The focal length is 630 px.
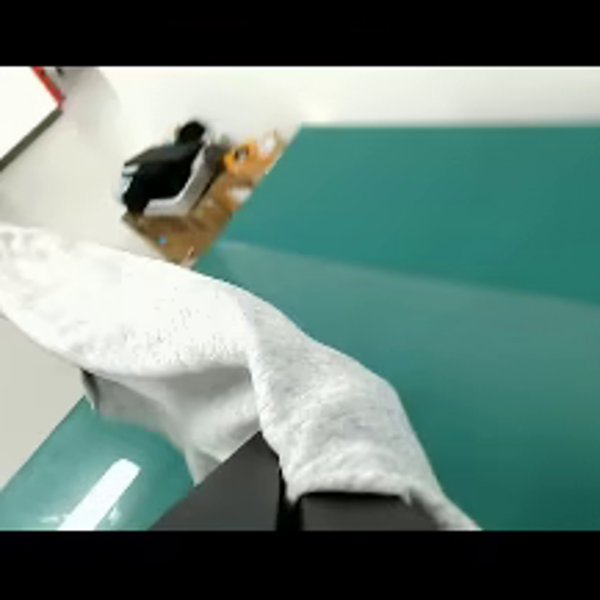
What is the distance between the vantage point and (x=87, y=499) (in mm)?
824

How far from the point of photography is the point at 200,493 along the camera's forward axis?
0.382ft

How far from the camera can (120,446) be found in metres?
0.866

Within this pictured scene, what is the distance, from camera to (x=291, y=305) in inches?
32.69

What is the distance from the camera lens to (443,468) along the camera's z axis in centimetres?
60.5

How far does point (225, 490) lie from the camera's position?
0.384ft
